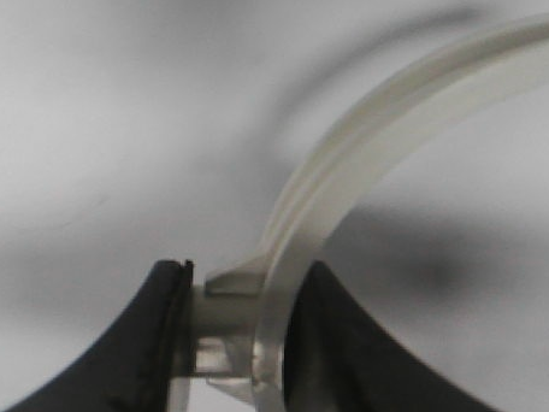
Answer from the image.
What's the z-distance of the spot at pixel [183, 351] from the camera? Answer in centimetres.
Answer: Around 10.6 cm
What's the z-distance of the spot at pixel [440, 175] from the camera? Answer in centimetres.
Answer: Around 16.0 cm
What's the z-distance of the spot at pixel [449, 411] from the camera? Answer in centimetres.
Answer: Around 7.3 cm
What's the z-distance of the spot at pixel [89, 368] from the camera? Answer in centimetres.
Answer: Around 8.0 cm
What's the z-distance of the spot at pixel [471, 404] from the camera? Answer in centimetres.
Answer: Around 7.7 cm
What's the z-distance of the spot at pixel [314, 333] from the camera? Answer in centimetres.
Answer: Around 9.4 cm
